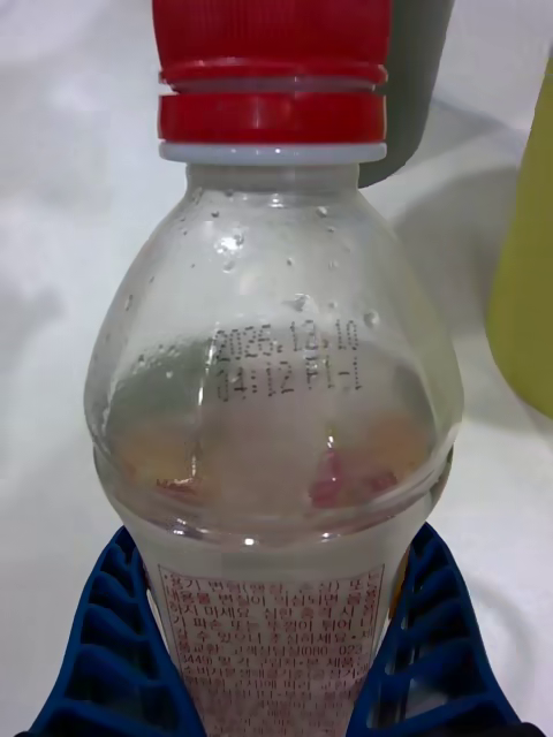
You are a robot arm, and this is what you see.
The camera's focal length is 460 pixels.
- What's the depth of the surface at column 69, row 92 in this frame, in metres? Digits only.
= 0.549
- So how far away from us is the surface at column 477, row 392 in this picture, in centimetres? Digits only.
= 32.1
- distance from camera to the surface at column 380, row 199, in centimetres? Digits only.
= 39.6
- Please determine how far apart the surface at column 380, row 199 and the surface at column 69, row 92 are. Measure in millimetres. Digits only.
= 422
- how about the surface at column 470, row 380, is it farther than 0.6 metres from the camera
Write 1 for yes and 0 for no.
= 0
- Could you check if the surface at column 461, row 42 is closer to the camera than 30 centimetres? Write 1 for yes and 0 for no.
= 0
